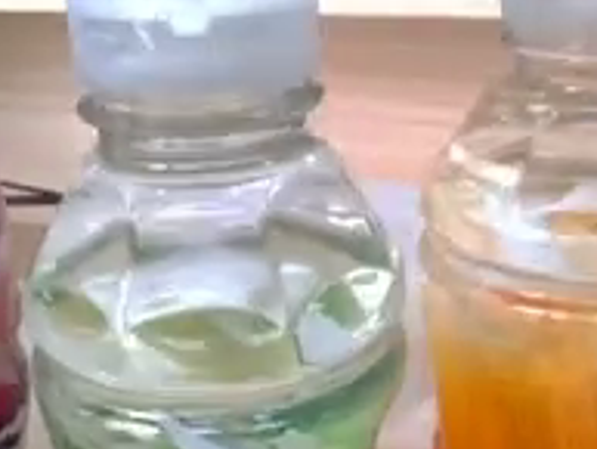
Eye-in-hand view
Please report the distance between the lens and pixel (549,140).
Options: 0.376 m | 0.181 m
0.181 m
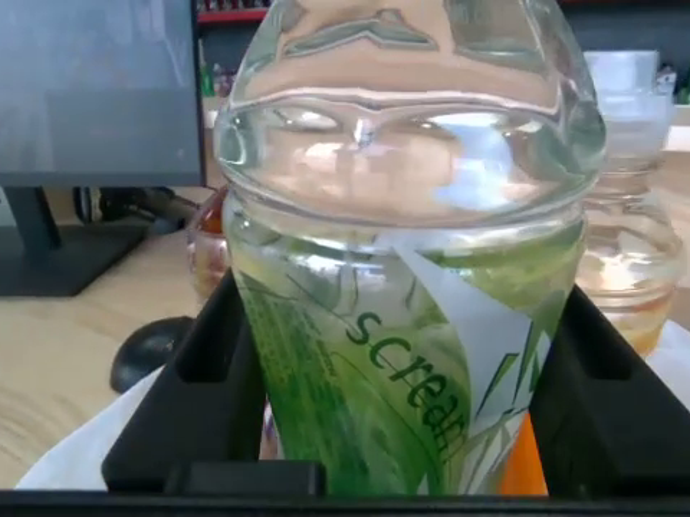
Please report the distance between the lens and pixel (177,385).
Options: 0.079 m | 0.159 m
0.079 m
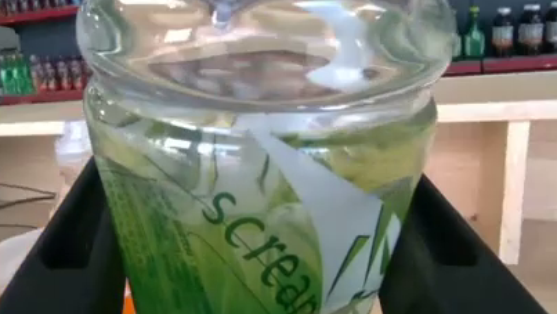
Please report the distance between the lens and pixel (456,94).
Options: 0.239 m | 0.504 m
0.504 m
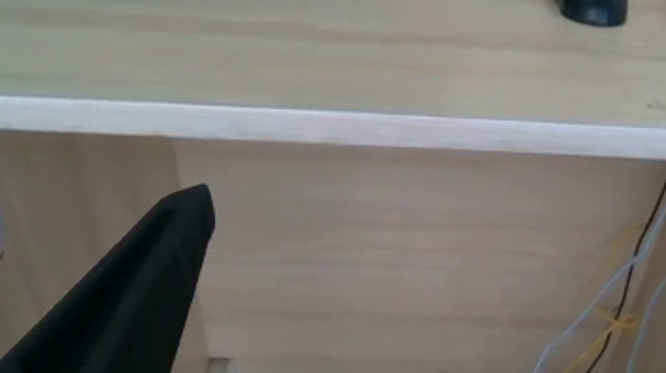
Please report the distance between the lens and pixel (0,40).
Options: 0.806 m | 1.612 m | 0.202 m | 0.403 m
0.403 m
